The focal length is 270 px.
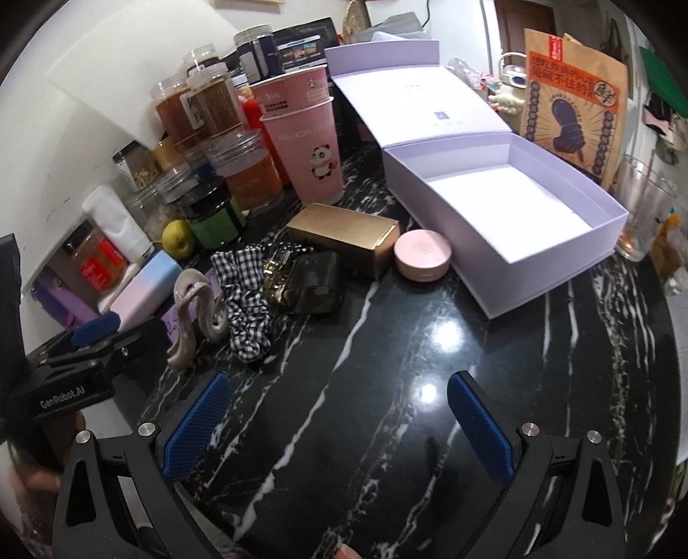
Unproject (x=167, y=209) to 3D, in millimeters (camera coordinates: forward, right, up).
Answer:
(341, -272, 133)

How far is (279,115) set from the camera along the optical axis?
0.732 ft

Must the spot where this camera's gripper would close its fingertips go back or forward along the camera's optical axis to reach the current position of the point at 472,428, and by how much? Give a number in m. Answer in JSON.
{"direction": "back", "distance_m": 0.046}

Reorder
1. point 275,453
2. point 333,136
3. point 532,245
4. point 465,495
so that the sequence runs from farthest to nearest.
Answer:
point 333,136 > point 532,245 > point 275,453 > point 465,495

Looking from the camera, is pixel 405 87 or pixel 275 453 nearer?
pixel 275 453

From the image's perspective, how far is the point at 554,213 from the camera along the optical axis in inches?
9.21

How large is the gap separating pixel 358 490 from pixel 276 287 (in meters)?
0.174

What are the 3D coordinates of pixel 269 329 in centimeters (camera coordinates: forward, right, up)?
(20.5, -5.5, -2.8)

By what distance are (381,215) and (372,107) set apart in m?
0.174

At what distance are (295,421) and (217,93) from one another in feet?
1.232

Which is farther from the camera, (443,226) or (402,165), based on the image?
(402,165)

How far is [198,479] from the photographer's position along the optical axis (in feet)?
0.479

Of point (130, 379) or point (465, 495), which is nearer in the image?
point (465, 495)

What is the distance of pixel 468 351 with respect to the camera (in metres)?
0.173

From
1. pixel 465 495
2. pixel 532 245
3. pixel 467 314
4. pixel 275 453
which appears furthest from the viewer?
pixel 532 245

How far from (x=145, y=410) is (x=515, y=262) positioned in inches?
13.24

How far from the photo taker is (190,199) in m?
0.279

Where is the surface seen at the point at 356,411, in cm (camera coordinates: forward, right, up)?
(16.5, 1.2, -7.9)

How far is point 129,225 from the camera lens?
28.9 cm

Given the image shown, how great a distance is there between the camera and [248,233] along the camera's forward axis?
331 mm

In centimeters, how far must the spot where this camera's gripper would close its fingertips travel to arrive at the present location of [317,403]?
6.2

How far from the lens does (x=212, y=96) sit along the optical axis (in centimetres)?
24.1

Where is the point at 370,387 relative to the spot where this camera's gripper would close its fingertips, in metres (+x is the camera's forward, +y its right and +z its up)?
(0.045, 0.021, -0.028)

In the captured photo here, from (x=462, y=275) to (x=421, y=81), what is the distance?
0.354 meters

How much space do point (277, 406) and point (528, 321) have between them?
8.10 inches

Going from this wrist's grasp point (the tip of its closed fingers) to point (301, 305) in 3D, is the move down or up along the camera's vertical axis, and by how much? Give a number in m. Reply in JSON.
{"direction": "up", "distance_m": 0.027}

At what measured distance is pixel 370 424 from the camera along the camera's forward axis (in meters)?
0.157
